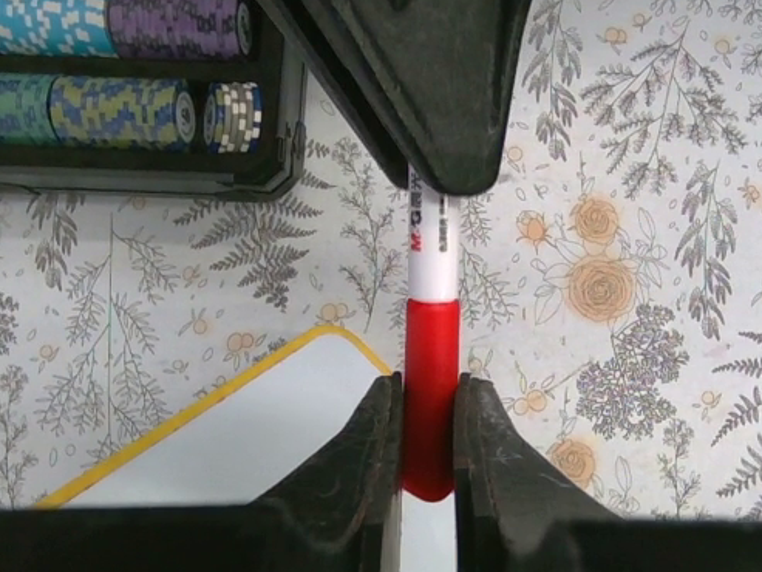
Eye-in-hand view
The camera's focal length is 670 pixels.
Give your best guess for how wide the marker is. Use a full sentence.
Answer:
Width-wise, the marker comes in at 1.0 centimeters.
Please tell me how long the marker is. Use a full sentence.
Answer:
The longest visible dimension of the marker is 6.2 centimeters.
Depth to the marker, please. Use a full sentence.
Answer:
The range from the camera to the marker is 12.6 centimeters.
